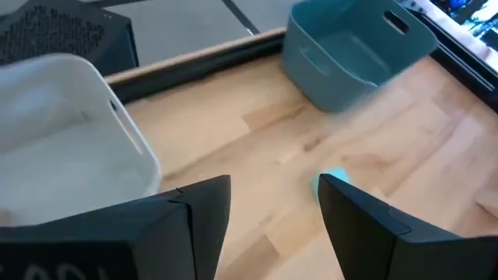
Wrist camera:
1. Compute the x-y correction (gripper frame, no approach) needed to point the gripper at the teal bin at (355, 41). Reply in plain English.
To line the gripper up with the teal bin at (355, 41) in its own frame, it should move 16.5 cm right and 7.2 cm up.
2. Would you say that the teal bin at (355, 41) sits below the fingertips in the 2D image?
No.
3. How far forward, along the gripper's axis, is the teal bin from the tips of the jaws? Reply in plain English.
The gripper's remaining advance to be level with the teal bin is 36.4 cm.
